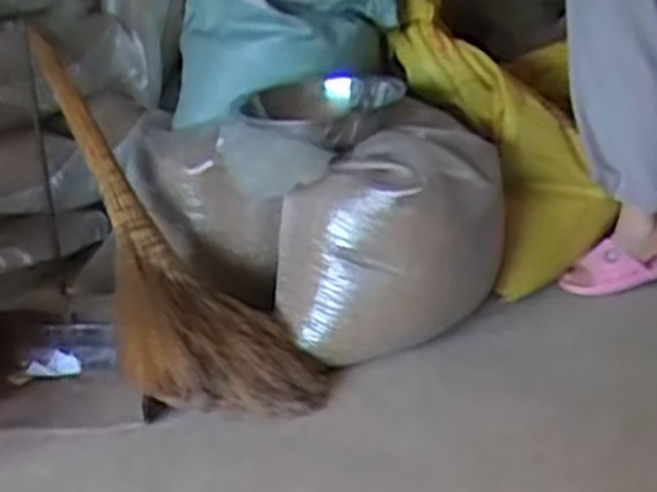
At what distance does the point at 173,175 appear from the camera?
149.7cm

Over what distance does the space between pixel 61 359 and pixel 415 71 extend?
77.6cm

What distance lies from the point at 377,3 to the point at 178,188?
442 millimetres

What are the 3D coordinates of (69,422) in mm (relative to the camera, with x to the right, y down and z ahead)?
(-390, 266, 1353)

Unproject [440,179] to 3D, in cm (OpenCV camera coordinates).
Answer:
(16.2, -9.6, 133.0)

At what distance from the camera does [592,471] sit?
135.5cm

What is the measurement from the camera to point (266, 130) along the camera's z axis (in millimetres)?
1394

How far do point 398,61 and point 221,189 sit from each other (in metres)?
0.394

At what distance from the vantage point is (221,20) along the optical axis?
59.86 inches

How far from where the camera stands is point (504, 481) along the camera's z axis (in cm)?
128.5

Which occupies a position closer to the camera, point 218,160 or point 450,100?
point 218,160

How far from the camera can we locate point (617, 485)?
1.376 m

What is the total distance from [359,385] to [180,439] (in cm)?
27.7

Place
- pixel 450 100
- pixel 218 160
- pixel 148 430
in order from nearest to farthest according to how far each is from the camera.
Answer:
pixel 148 430, pixel 218 160, pixel 450 100

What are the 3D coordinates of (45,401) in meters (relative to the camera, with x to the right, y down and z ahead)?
(-0.439, 0.242, 1.396)

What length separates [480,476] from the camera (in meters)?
1.285

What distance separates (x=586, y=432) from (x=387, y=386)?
11.87 inches

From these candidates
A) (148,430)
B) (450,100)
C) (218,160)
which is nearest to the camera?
(148,430)

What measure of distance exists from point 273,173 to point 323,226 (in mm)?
107

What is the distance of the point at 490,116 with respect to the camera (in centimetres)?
157.0

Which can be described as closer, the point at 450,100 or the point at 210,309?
the point at 210,309

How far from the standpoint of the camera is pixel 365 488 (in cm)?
124.6

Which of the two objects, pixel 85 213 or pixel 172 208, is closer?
pixel 172 208
